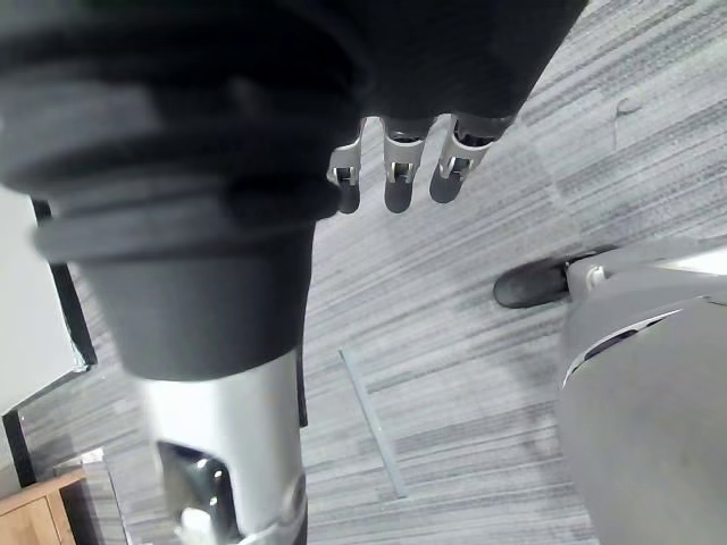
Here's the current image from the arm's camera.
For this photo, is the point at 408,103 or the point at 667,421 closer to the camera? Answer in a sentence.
Between the point at 667,421 and the point at 408,103, the nearer to the camera turns out to be the point at 408,103.
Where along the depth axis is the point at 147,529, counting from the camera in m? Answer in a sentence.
In this image, the depth of the point at 147,529 is roughly 1.076 metres.
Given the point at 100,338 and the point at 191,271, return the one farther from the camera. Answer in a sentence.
Looking at the point at 100,338 and the point at 191,271, the one further back is the point at 100,338.
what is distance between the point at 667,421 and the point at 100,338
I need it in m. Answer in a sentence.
distance from the point at 667,421 to the point at 100,338 is roughly 1.378 metres
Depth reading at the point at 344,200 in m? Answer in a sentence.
Judging by eye, the point at 344,200 is 0.169 metres from the camera.
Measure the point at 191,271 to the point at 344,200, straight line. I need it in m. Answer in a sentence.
The point at 344,200 lies at a distance from the point at 191,271 of about 0.131 metres.
